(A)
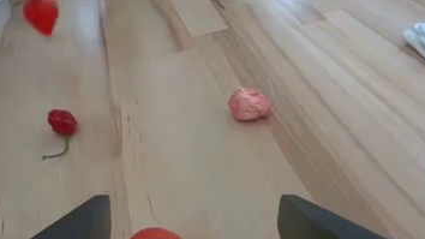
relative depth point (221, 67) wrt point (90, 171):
0.092 m
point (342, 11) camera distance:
0.431 m
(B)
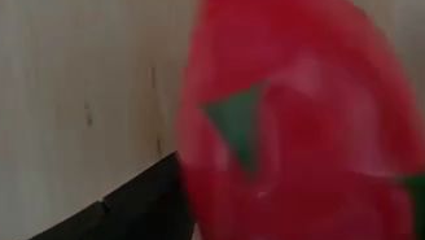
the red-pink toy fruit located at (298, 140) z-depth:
0.067 m
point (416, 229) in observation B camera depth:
0.072 m
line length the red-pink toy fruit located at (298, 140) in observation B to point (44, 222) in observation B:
0.081 m
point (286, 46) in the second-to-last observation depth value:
0.387 m
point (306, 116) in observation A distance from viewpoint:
0.302 m
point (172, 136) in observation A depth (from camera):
0.299 m
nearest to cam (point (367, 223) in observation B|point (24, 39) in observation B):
Point (367, 223) in observation B
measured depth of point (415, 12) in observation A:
0.410 m
